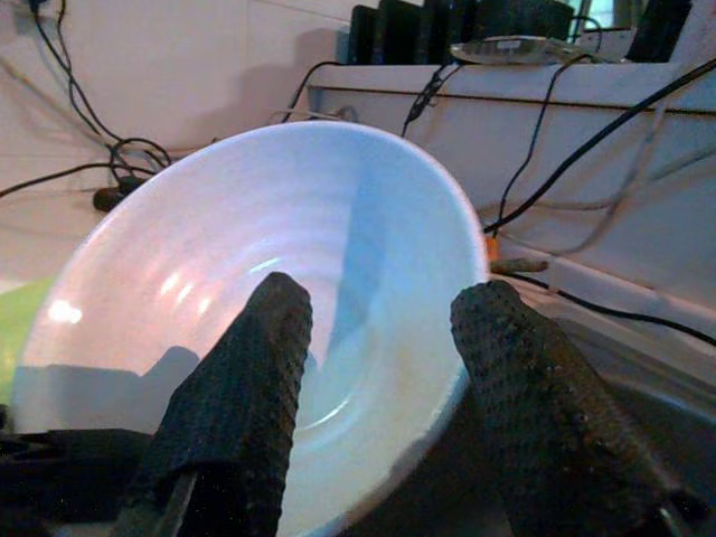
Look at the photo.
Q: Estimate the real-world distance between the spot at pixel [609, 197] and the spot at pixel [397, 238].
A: Just about 34.7 cm.
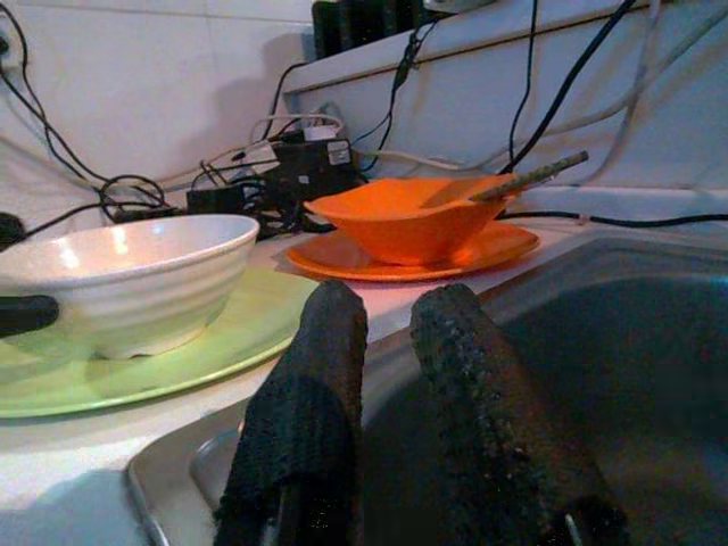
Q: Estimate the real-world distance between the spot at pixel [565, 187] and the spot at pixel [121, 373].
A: Just about 45.3 cm.
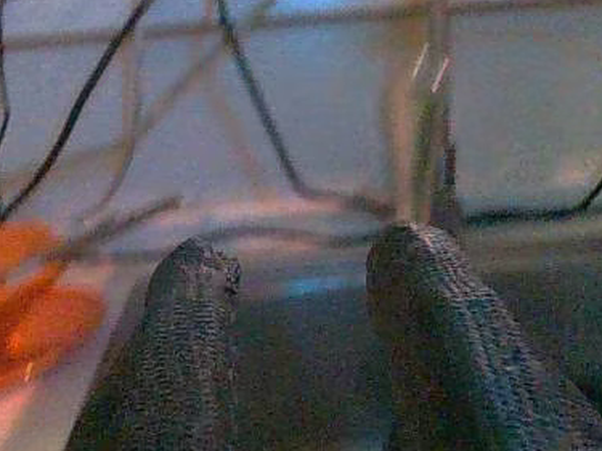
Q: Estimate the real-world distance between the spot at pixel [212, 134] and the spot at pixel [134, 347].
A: Just about 49.8 cm.
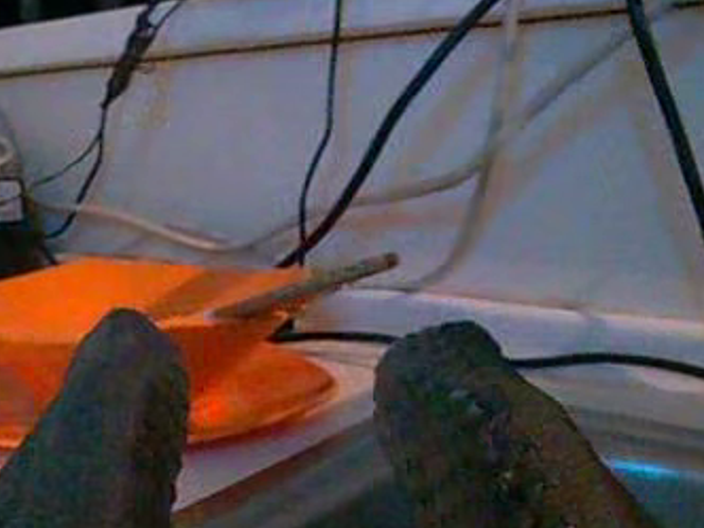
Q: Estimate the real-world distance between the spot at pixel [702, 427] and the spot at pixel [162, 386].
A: Just about 37.9 cm.
